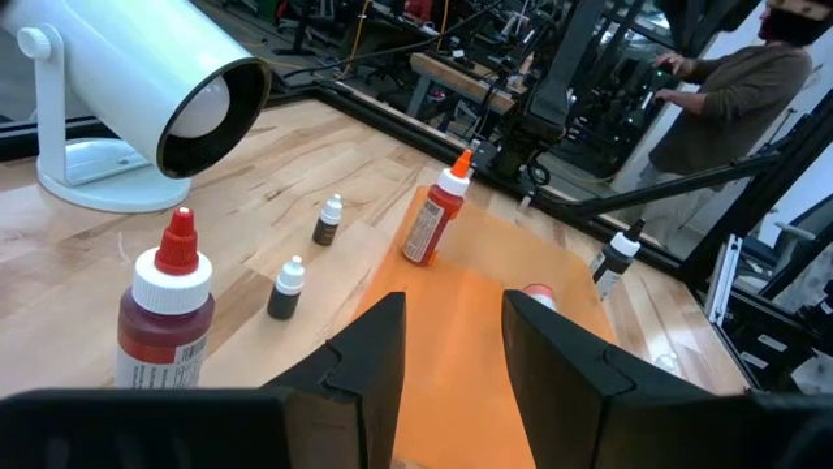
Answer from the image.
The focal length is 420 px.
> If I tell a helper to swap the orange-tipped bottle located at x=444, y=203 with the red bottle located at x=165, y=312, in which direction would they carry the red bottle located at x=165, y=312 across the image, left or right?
right
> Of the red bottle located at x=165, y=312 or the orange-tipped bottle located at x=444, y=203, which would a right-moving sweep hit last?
the orange-tipped bottle
